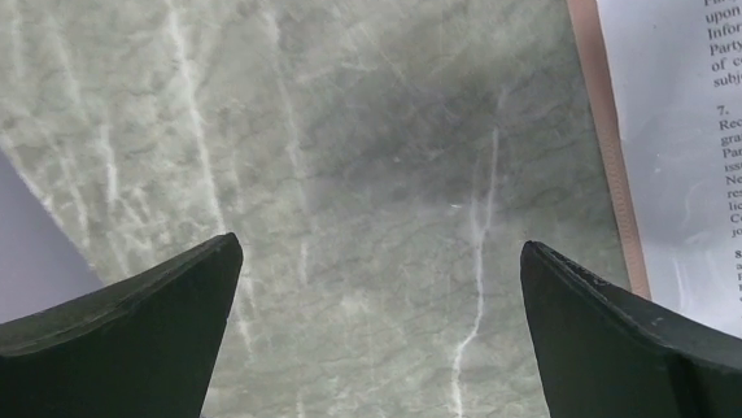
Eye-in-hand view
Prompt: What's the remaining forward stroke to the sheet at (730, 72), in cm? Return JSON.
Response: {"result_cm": 2.8}

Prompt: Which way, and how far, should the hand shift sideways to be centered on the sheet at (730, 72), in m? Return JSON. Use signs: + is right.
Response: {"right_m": 0.093}

